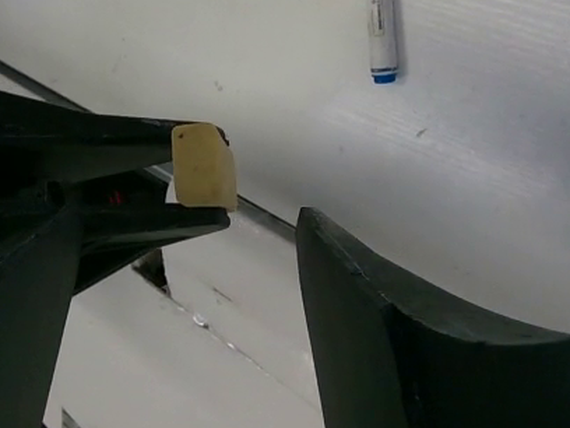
> How wide should I open the fingers to get around the tan block? Use millimetres. Answer in JSON.
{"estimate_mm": 19}
